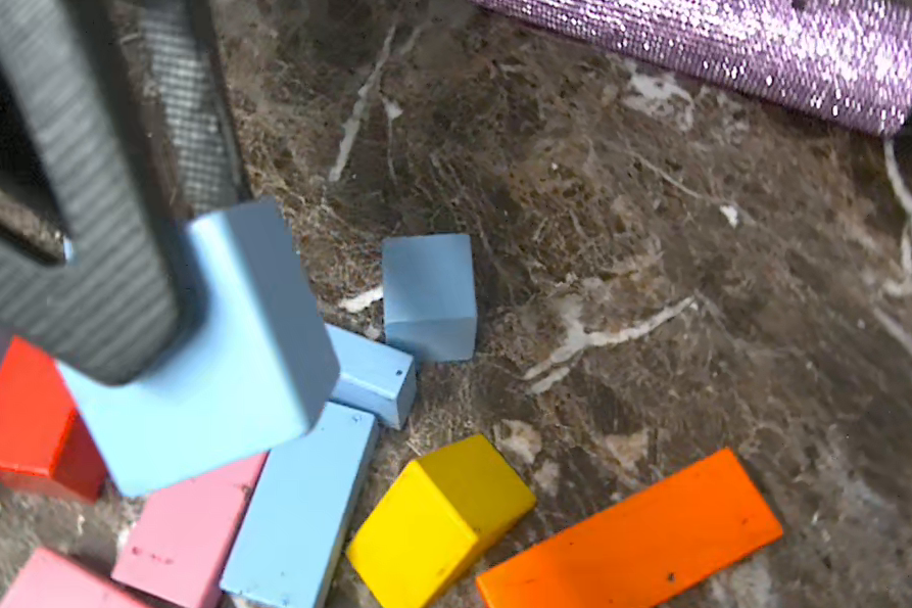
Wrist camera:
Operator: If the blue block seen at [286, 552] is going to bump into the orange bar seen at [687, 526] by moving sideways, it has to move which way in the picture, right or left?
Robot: right
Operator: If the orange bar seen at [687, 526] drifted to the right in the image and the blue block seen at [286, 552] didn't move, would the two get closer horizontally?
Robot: no
